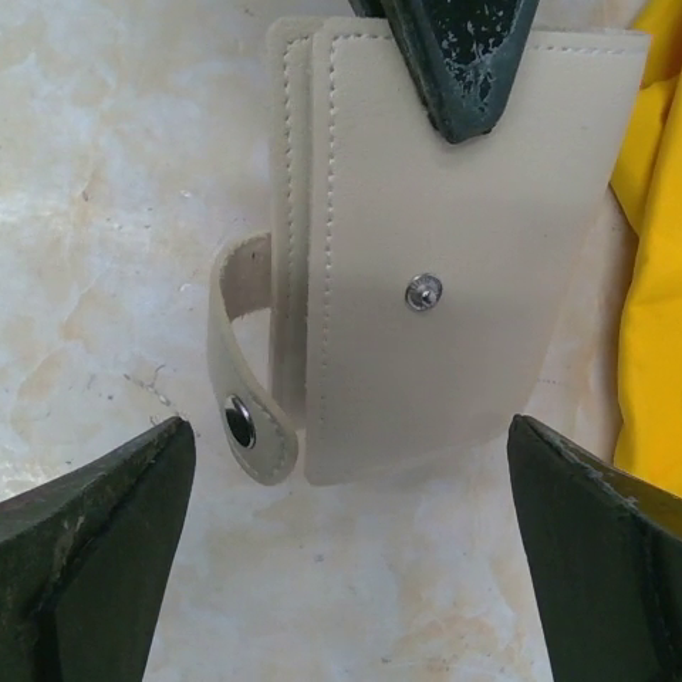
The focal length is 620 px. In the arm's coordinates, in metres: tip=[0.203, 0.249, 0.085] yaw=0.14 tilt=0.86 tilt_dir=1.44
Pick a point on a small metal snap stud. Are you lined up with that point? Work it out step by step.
Small metal snap stud: at (421, 291)
Going straight down, the gripper lands at: (350, 430)
Offset right in the image ≈ 0.010 m
Offset up in the image ≈ 0.033 m
Image right, in the arm's axes = (cos(yaw), sin(yaw)) = (cos(0.14), sin(0.14)) = (0.990, 0.140)
Image up, in the arm's axes = (-sin(yaw), cos(yaw)) = (-0.140, 0.990)
Move = offset right × image right + offset up × image up = 0.010 × (0.990, 0.140) + 0.033 × (-0.140, 0.990) = (0.005, 0.034) m
Goal = tip + move = (0.203, 0.249) + (0.005, 0.034) = (0.208, 0.283) m
Distance to move = √(0.005² + 0.034²) = 0.034 m
Lined up (within 0.02 m)? 0.034 ≥ 0.02, so no
